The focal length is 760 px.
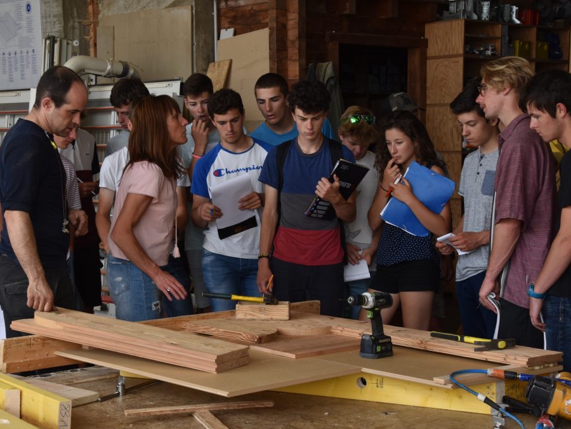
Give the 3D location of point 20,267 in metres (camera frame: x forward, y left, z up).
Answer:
(2.91, 1.02, -0.20)

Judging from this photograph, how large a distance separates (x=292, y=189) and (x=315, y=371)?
1.69 metres

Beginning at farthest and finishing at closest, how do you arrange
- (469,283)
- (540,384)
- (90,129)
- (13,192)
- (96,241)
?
1. (90,129)
2. (96,241)
3. (469,283)
4. (13,192)
5. (540,384)

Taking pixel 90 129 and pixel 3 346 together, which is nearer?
pixel 3 346

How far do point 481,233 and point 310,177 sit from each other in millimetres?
884

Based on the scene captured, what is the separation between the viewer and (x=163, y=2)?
6.78 meters

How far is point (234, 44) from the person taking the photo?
636cm

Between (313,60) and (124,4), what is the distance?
2.02 meters

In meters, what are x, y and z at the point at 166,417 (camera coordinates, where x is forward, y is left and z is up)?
(2.05, 0.32, -0.55)

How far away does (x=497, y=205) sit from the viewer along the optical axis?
2.82 metres

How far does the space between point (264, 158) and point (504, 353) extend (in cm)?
207

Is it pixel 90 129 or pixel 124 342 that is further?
pixel 90 129

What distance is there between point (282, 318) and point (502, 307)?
2.71 ft

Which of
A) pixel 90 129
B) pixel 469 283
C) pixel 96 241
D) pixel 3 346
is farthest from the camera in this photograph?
pixel 90 129

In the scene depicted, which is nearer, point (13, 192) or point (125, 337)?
point (125, 337)

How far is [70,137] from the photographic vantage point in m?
3.40

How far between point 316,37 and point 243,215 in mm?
2891

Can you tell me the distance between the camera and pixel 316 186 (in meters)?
3.65

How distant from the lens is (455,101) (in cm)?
350

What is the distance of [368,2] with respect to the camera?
275 inches

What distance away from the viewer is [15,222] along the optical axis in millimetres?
2732

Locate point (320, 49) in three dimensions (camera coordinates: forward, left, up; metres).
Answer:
(6.42, -0.29, 1.40)

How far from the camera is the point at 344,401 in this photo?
2.18m
